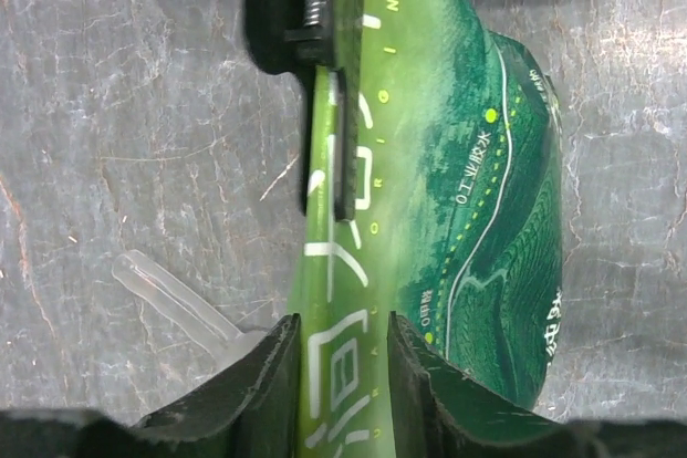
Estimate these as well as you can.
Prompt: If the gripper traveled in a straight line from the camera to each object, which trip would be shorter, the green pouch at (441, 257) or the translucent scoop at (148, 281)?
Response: The green pouch

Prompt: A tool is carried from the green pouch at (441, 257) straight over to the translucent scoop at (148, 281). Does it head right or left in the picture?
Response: Left

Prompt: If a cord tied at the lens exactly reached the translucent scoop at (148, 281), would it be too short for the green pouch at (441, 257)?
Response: No

